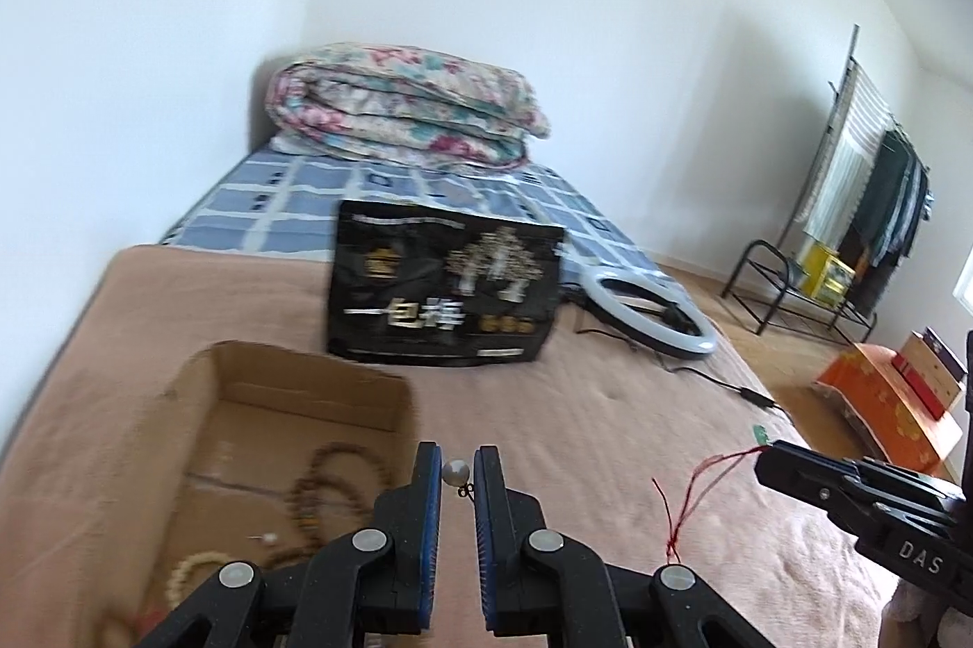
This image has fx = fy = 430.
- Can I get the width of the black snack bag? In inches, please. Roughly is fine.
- 6 inches
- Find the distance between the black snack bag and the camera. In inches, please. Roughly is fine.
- 16 inches
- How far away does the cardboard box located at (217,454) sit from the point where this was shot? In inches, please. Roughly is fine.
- 11 inches
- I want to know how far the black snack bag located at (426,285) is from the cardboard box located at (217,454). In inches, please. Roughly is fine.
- 9 inches
